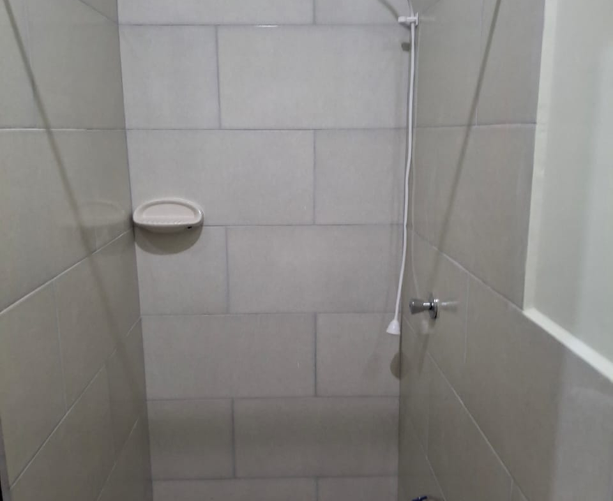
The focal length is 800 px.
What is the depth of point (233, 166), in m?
2.228
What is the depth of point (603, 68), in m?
1.367
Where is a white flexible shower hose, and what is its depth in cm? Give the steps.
Location: (407, 173)
Opposite edges: (397, 334), (415, 23)
Apparent size = √((415 − 397)² + (334 − 23)²) = 312 px
Physical size ≈ 83.7 cm
Distance = focal length × physical size / apparent size = 800 × 83.7 / 312 = 214.6 cm
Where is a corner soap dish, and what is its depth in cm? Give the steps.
Location: (168, 215)
Opposite edges: (132, 216), (204, 214)
Apparent size = √((204 − 132)² + (216 − 214)²) = 72 px
Physical size ≈ 20.0 cm
Distance = focal length × physical size / apparent size = 800 × 20.0 / 72 = 222.2 cm
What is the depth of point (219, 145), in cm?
221.6
